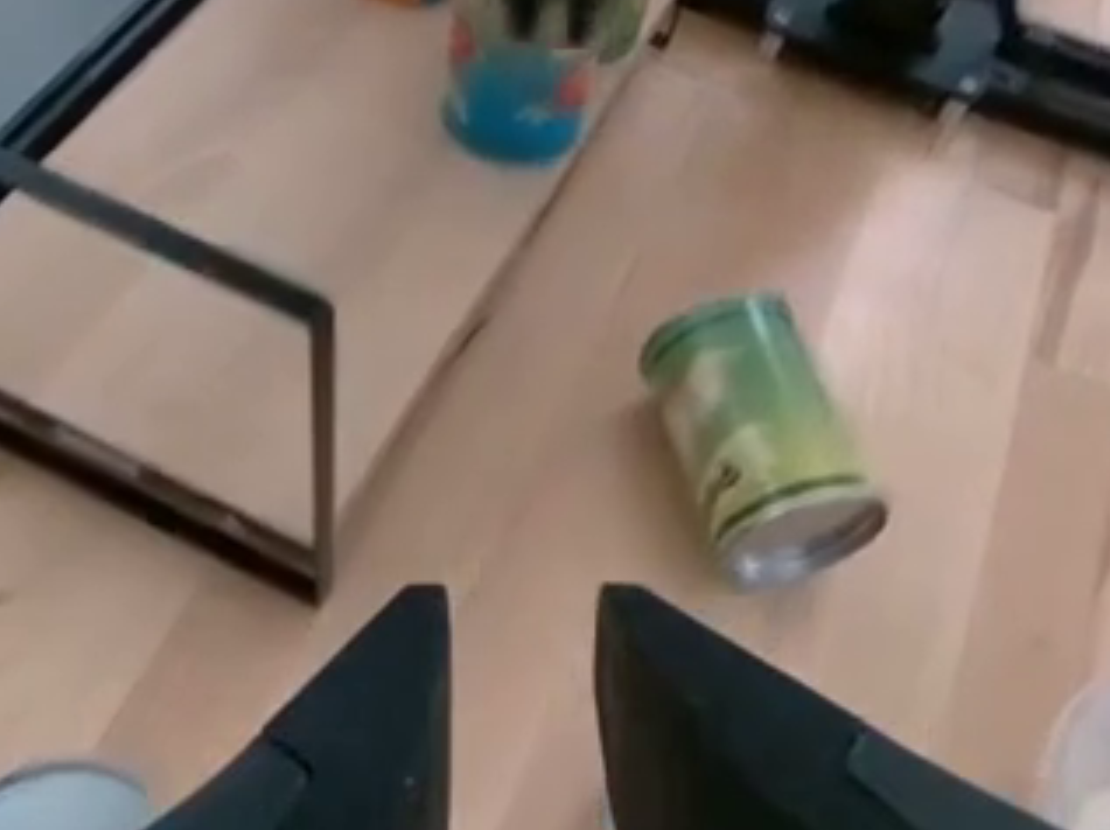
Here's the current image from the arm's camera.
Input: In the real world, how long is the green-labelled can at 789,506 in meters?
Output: 0.115 m end to end.
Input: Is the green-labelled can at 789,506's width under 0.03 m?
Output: No.
